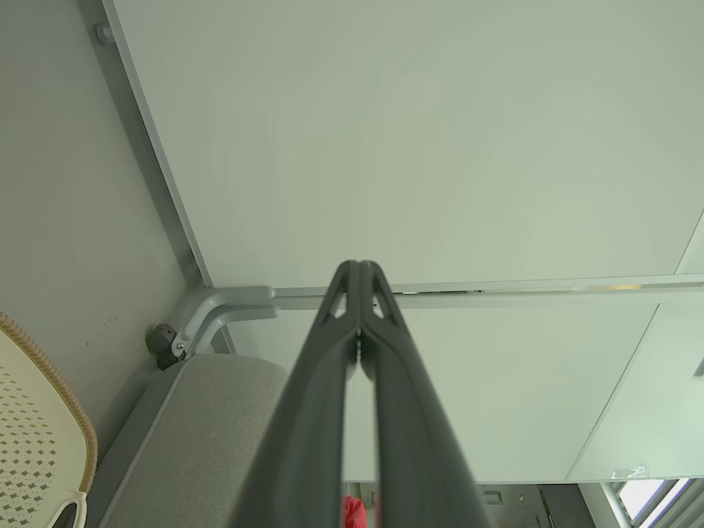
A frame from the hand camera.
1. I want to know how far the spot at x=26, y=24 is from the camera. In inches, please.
~22.4 inches
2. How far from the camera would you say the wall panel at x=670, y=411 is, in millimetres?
~1166 millimetres
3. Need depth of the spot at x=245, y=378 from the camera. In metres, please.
~0.752 metres
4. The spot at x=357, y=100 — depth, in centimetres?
~71.5 centimetres
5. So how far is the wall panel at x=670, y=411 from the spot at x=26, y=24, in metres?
~1.958 metres
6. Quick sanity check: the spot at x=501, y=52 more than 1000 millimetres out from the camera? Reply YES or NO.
NO
